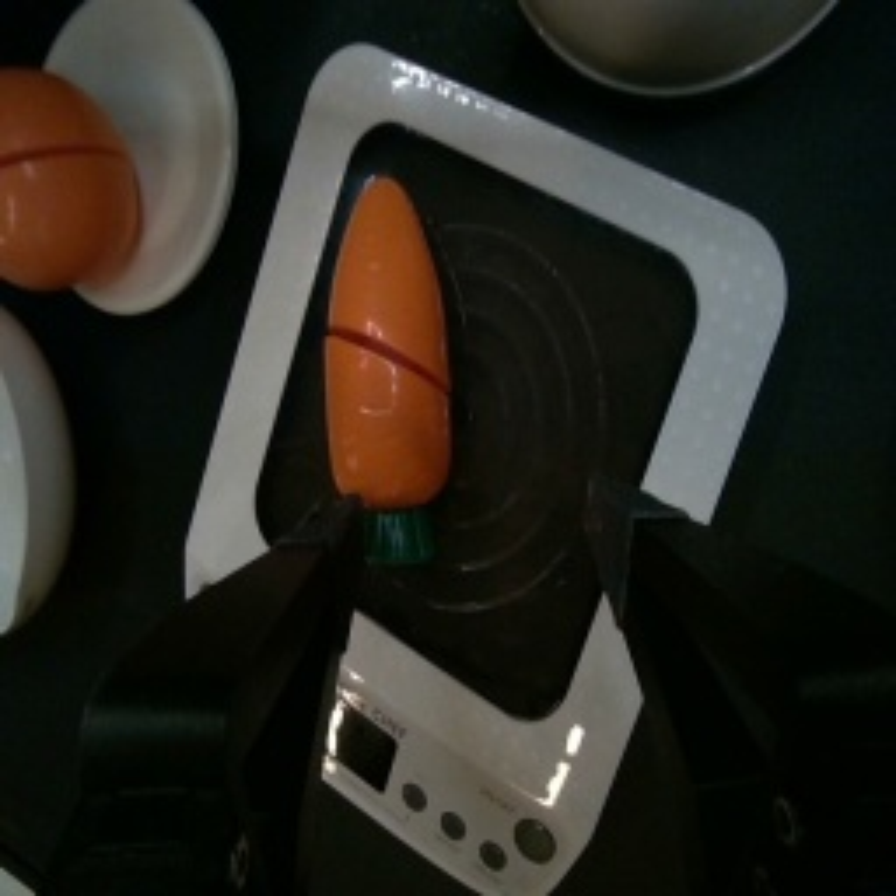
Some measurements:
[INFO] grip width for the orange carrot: 37 millimeters
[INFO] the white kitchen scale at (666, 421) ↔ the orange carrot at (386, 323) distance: 85 millimeters
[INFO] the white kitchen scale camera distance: 160 millimeters
